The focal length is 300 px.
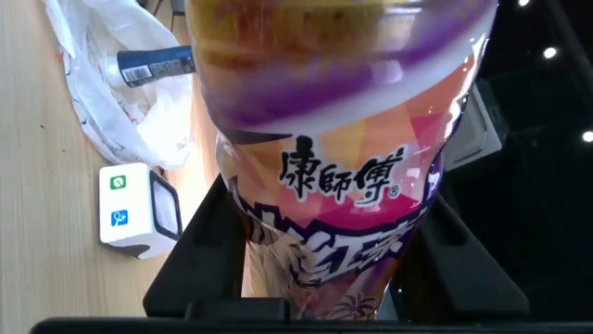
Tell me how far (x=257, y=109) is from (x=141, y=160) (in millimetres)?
443

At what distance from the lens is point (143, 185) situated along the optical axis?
1.214ft

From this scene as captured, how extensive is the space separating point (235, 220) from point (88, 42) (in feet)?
1.565

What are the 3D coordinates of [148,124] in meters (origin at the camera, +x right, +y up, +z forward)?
(-0.269, 0.076, 0.556)

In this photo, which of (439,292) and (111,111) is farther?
(111,111)

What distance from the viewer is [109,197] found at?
35.5 centimetres

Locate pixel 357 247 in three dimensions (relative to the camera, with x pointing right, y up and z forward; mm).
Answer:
(15, -20, 77)

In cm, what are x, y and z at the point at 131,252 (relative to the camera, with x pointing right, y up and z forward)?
(-21.4, -11.2, 39.4)

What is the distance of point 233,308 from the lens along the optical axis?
0.064 meters

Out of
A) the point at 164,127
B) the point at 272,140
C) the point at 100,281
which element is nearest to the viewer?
the point at 272,140

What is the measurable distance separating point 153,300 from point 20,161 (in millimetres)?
272

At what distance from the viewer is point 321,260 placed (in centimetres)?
7.9

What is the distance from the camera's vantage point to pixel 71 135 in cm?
33.3

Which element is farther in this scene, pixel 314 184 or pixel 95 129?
pixel 95 129

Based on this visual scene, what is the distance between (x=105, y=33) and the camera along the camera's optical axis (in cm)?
47.7

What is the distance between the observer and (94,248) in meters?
0.328

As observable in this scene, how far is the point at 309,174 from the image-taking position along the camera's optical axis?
66 mm

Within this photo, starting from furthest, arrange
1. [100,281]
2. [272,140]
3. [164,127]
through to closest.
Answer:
[164,127] → [100,281] → [272,140]

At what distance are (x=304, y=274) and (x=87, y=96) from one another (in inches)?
14.57

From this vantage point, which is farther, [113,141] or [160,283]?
[113,141]

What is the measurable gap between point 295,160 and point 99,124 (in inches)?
15.11

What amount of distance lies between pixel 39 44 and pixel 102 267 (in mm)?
246

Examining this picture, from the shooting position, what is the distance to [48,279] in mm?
250
